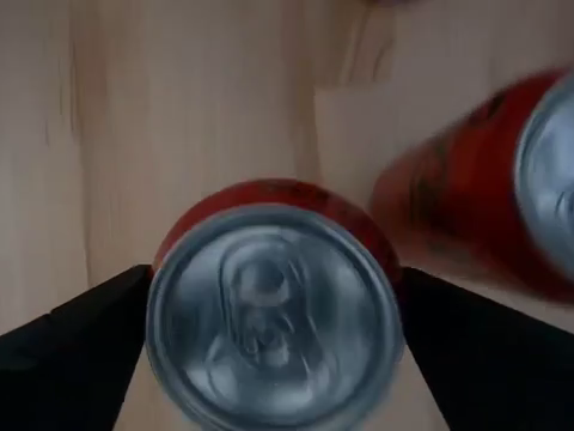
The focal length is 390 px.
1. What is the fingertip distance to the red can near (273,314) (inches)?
I estimate 0.9 inches.
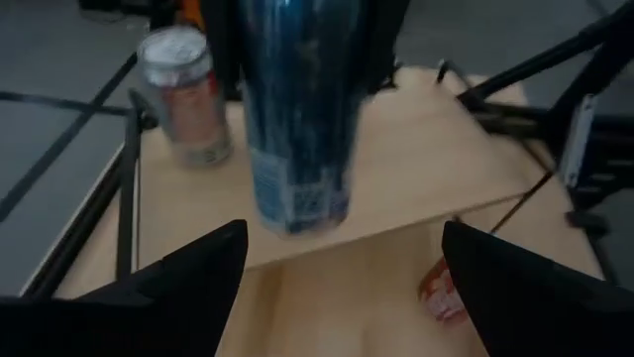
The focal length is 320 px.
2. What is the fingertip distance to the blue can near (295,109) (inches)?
I estimate 2.0 inches.
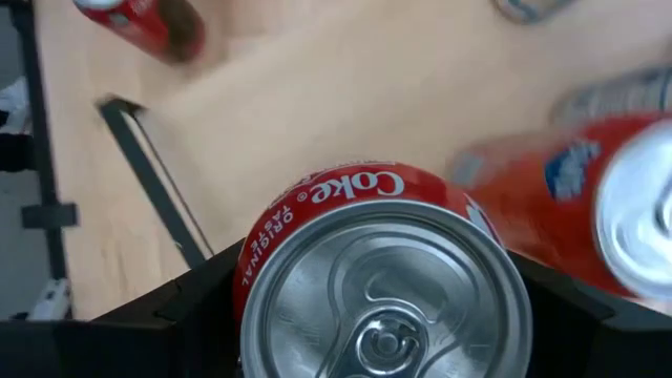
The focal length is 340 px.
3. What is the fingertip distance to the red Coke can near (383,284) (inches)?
I estimate 1.6 inches.
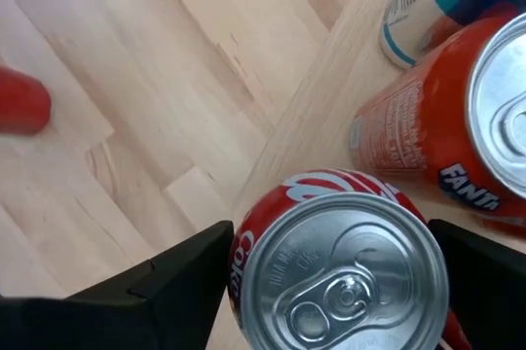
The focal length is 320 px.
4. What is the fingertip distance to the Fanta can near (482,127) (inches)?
I estimate 2.2 inches.
